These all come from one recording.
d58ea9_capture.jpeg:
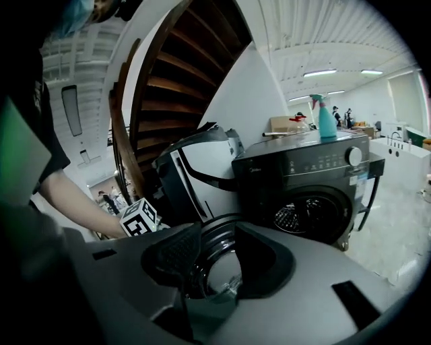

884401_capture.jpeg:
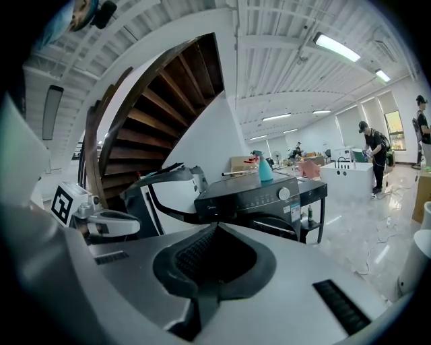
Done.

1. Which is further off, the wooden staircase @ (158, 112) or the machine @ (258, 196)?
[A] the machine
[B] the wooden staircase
[B]
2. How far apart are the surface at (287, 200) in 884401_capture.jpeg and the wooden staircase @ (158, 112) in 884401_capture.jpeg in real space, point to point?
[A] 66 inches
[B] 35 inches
[A]
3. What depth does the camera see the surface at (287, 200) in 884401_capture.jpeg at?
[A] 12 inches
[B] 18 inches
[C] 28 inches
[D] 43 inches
[B]
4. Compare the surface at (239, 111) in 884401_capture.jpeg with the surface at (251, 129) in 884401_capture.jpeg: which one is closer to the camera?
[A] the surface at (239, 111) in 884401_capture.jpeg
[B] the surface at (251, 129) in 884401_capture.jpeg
[A]
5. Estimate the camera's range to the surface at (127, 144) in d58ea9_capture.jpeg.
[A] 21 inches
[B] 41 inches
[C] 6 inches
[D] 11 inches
[B]
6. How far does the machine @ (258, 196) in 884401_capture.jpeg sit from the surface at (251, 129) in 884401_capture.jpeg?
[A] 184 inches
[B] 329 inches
[A]
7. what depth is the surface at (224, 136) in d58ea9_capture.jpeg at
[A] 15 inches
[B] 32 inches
[B]
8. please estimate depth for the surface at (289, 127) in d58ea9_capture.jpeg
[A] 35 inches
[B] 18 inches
[A]
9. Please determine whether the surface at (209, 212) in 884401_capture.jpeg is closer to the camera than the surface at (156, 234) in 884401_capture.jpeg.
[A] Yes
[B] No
[A]
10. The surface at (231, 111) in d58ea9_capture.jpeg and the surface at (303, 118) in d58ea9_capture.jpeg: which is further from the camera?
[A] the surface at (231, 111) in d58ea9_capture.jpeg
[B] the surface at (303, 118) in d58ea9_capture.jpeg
[A]
